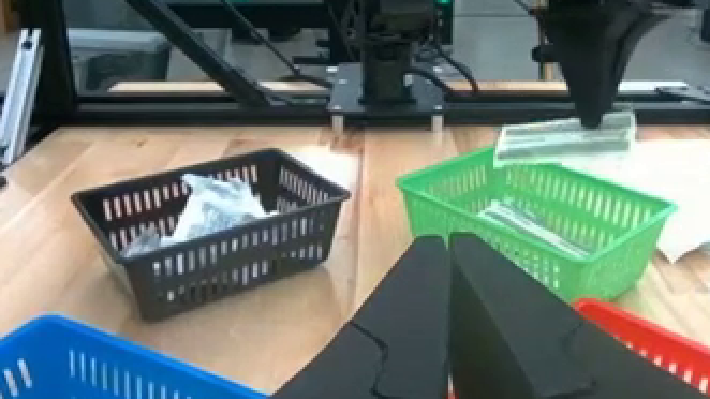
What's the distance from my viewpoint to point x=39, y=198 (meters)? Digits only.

0.604

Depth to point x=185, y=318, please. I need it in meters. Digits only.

0.435

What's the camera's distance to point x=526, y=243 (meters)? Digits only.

0.403

